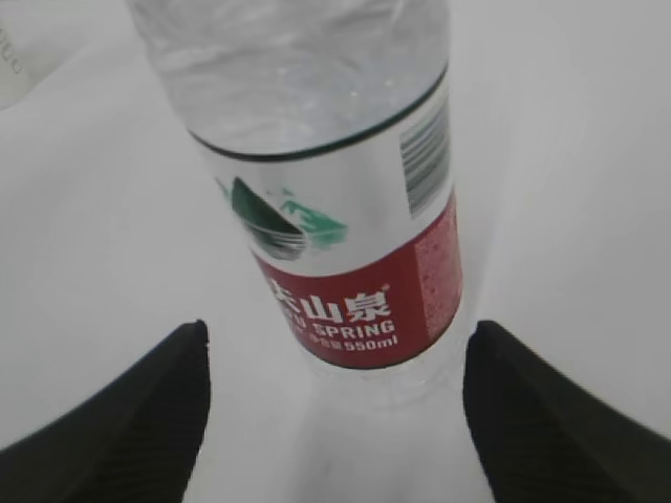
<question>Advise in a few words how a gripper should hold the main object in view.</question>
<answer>Gently around its sides, without crushing it</answer>
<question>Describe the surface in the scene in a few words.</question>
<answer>A plain, pale white or grey surface</answer>
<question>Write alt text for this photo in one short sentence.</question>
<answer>A bottle with a red and white label stands between two dark gripper fingers on a pale surface.</answer>
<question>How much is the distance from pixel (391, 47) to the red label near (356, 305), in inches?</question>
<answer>2.7 inches</answer>
